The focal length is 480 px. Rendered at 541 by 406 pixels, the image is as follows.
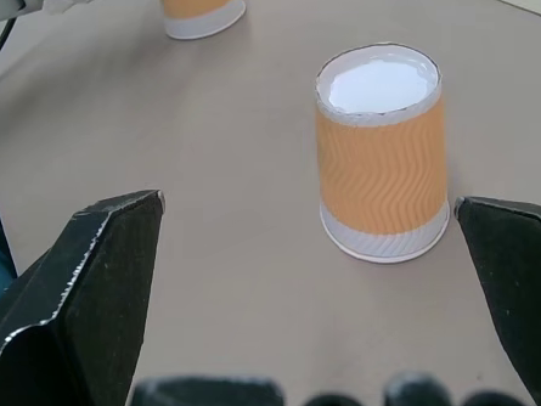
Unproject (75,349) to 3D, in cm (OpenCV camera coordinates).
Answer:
(-2.5, 1.8, 6.1)

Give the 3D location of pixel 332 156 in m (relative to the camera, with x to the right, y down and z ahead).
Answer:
(0.029, -0.022, 0.226)

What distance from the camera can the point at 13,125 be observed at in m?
0.388

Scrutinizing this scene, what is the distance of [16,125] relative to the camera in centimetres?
38.7

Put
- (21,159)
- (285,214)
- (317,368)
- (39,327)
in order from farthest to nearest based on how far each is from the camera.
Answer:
(21,159) → (285,214) → (317,368) → (39,327)

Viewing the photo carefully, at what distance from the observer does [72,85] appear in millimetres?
412

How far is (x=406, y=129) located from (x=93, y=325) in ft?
0.529

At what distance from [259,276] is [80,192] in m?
0.145

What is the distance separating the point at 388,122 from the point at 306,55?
20.3cm

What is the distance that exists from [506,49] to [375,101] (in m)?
0.199

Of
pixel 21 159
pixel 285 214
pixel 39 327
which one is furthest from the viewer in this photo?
pixel 21 159

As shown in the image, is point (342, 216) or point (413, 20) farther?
point (413, 20)

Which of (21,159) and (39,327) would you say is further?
(21,159)

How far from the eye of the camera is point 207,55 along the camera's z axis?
406 millimetres

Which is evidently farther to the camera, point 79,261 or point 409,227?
point 409,227

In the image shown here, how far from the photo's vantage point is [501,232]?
87 mm

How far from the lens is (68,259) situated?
0.067m

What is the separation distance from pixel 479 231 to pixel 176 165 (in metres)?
0.250

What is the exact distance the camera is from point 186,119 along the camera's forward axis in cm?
35.2

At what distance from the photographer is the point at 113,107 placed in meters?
0.378

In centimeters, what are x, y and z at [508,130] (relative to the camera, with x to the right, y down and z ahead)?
(14.4, -4.4, 28.6)

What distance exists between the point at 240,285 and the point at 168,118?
0.160 meters

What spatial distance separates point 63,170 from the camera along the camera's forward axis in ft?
1.113
